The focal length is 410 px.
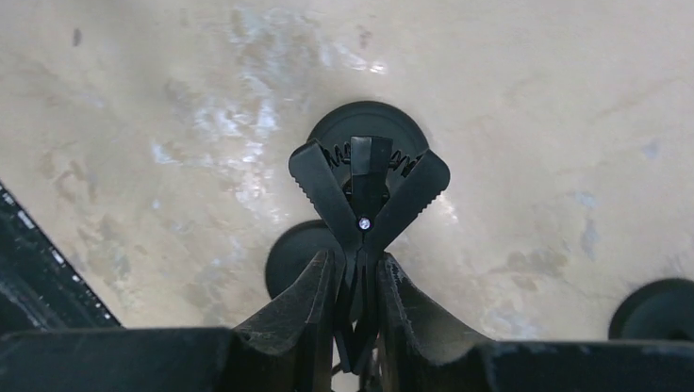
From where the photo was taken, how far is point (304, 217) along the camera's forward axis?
0.381 m

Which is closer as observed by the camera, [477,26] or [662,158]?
[477,26]

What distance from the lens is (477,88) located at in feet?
1.145

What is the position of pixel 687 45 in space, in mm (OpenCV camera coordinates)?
(288, -127, 337)

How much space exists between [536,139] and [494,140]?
0.122 ft

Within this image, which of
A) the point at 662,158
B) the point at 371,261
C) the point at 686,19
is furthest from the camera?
the point at 662,158

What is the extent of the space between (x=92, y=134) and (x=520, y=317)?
43.7cm

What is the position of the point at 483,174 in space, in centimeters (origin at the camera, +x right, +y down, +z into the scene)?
(12.3, -1.9, 36.7)

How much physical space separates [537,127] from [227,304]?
1.100ft

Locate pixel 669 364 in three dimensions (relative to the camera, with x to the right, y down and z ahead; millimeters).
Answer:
(29, 15, 35)

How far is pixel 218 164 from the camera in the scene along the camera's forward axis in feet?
1.216

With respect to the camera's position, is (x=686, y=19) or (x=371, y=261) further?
(x=686, y=19)

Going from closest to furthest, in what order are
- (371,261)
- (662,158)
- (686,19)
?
(371,261), (686,19), (662,158)

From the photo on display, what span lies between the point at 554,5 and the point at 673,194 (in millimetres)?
208

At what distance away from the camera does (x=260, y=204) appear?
14.91 inches

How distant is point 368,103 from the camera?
13.61 inches

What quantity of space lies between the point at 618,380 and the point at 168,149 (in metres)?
0.384

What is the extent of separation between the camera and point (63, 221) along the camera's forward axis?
388 millimetres

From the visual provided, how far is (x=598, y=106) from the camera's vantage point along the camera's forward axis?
351mm

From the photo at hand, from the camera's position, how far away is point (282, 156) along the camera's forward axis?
36.8cm

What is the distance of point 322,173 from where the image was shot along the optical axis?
0.450 feet

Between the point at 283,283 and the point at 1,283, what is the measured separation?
271mm
